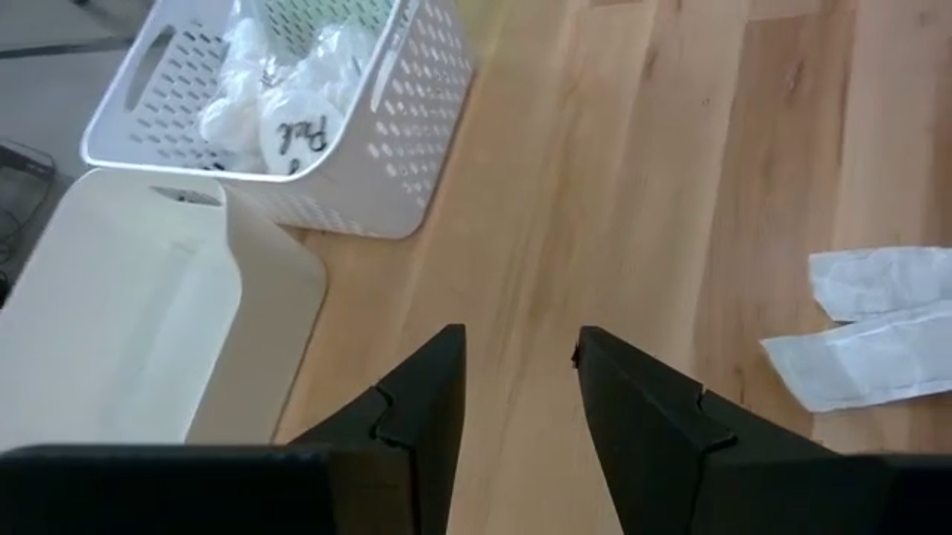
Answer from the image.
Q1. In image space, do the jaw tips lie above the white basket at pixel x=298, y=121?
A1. no

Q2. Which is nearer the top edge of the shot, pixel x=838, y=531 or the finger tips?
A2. the finger tips

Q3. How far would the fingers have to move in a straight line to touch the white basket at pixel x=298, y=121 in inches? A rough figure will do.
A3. 8

